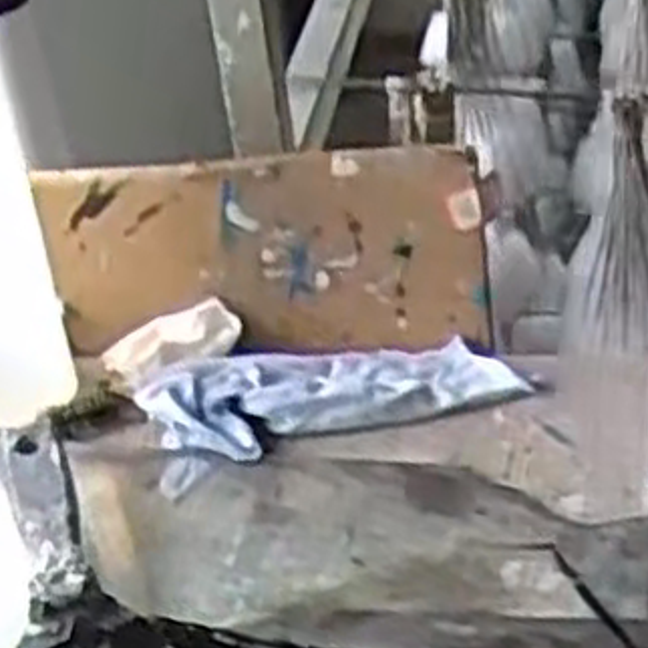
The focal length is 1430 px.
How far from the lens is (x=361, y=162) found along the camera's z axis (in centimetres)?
73.5

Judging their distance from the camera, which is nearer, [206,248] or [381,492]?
[381,492]

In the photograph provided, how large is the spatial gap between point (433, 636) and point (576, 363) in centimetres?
20.3

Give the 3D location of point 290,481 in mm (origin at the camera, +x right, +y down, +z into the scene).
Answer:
(-16, 76, 687)

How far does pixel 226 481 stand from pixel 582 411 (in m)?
0.178

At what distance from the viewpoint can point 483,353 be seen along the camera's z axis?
746 mm

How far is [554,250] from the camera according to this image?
72.60 inches

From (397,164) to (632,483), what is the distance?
0.660ft

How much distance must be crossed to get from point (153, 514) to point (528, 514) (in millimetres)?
181

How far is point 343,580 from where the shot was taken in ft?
2.067

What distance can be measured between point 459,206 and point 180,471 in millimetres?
196

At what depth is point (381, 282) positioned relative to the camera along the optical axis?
766mm

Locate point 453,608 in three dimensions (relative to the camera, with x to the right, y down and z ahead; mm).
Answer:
(55, 121, 601)

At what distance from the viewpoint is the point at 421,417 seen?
71.4 cm

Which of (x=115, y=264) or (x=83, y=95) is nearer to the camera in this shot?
(x=115, y=264)

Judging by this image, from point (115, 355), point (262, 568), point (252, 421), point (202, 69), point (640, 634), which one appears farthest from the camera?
point (202, 69)

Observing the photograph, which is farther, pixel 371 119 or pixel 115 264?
pixel 371 119

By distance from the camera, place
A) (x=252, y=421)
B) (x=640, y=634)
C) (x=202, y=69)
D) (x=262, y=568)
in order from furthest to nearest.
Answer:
1. (x=202, y=69)
2. (x=252, y=421)
3. (x=262, y=568)
4. (x=640, y=634)

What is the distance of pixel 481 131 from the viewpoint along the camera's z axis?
111.8cm

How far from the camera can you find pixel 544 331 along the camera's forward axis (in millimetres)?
1489

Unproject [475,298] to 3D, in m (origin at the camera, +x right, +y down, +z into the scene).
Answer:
(0.080, -0.013, 0.757)

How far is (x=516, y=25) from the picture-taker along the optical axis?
1.388m

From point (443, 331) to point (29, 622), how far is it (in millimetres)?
280
